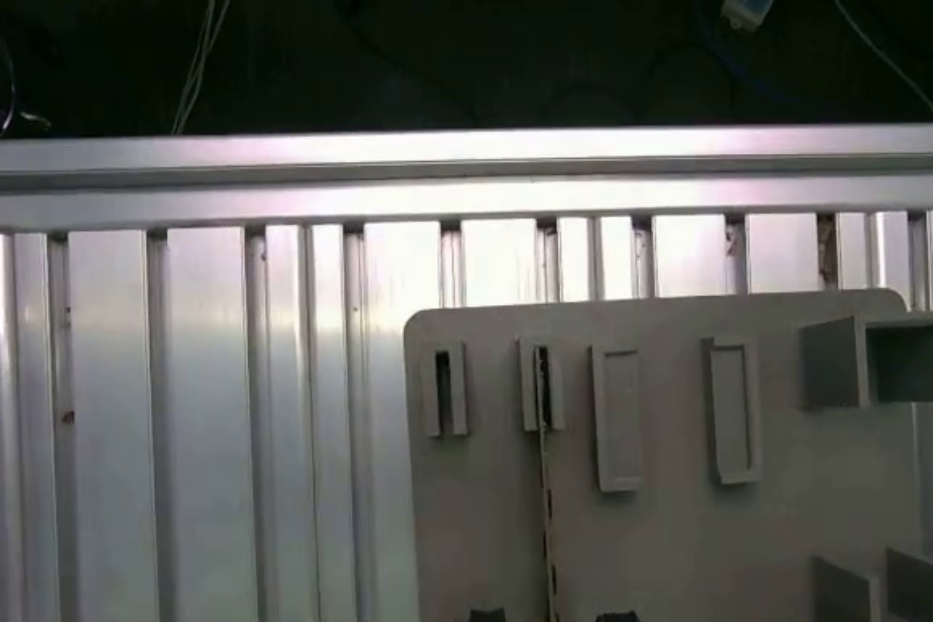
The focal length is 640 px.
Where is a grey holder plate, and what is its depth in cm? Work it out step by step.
Pixel: (702, 482)
Edge pixels: (416, 545), (917, 515)
Size in pixels = √((917 − 416)² + (545 − 515)²) = 502 px
Physical size ≈ 20.7 cm
Distance = focal length × physical size / size in pixels = 640 × 20.7 / 502 = 26.4 cm
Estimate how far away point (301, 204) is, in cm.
26.0
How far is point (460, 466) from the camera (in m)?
0.25
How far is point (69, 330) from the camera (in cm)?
26.0
